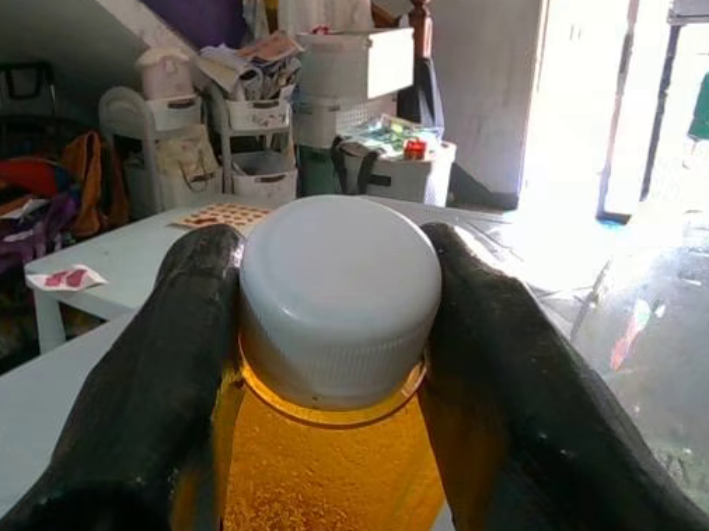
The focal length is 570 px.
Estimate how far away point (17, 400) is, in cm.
37.2
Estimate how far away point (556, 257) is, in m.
0.602
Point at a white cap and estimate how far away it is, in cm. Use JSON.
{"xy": [339, 272], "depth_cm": 7.6}
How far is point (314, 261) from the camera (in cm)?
7.7
